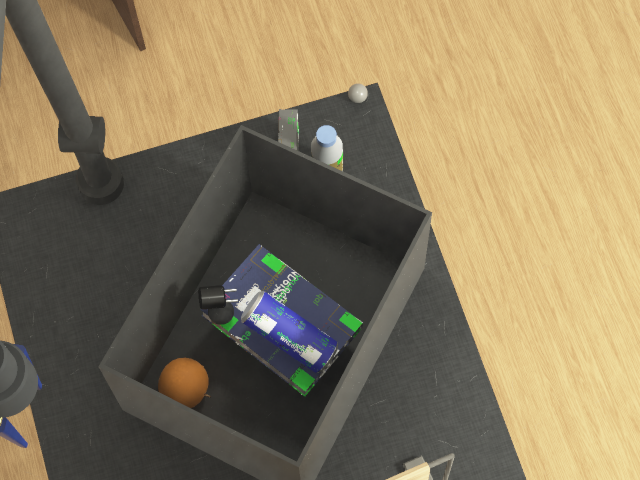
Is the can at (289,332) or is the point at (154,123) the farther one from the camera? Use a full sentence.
Looking at the can at (289,332) and the point at (154,123), the one further back is the point at (154,123).

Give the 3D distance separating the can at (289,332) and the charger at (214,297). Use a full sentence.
As the crow flies, the can at (289,332) to the charger at (214,297) is 12 centimetres.

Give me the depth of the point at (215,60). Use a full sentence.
Seen from the camera, the point at (215,60) lies at a depth of 323 centimetres.

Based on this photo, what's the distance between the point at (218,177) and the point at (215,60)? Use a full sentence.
The point at (218,177) and the point at (215,60) sit about 126 centimetres from each other.

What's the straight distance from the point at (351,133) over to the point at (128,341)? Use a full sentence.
Between the point at (351,133) and the point at (128,341), the distance is 54 centimetres.

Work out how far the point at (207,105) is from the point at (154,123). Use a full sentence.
Measured point to point, the point at (207,105) and the point at (154,123) are 12 centimetres apart.

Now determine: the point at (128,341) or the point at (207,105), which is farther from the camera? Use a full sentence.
Looking at the point at (128,341) and the point at (207,105), the one further back is the point at (207,105).

